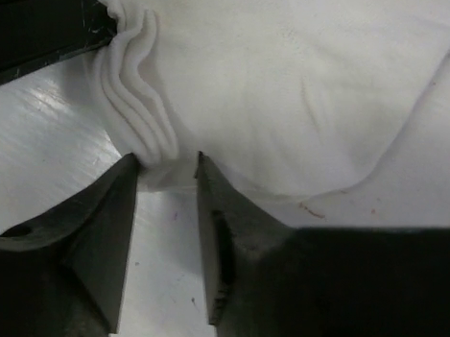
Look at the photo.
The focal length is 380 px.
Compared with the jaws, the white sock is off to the right.
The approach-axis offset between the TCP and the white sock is three centimetres.
